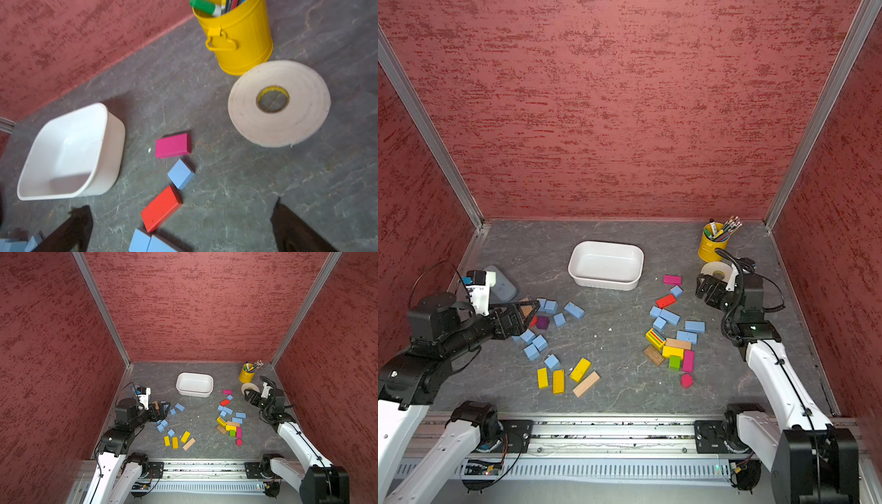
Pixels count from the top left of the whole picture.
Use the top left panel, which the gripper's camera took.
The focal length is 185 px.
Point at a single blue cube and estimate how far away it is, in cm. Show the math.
Pixel: (181, 173)
Endpoints: (171, 168), (189, 181)
Apparent size = √((189 - 171)² + (181 - 168)²) = 22 px
True size ≈ 3.2 cm
Distance from the camera = focal length · true size / apparent size = 185 · 3.2 / 22 = 26.9 cm
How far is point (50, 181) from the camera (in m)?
0.431
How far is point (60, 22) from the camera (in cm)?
44.3
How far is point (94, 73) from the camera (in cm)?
58.5
